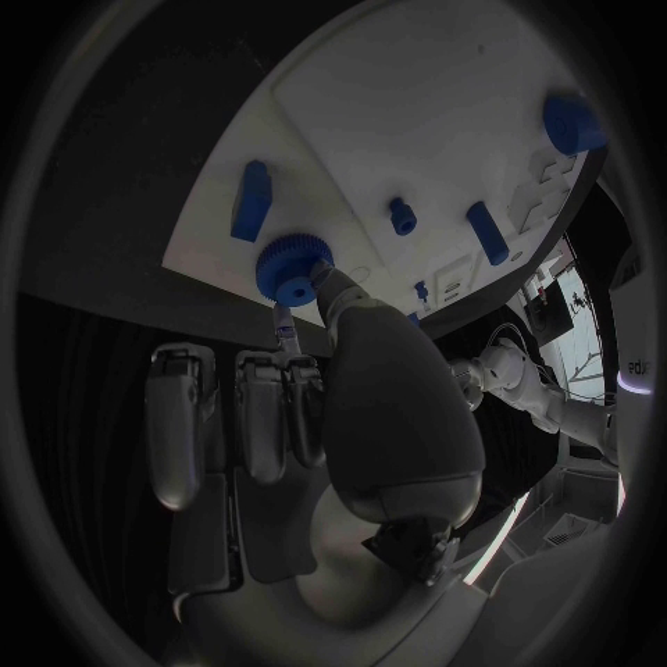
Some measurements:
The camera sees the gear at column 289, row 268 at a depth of 12.4 centimetres.
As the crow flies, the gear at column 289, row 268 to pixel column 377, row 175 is 7.3 centimetres.
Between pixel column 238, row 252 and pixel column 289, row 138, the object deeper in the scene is pixel column 238, row 252.
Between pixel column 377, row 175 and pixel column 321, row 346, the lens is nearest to pixel column 377, row 175.
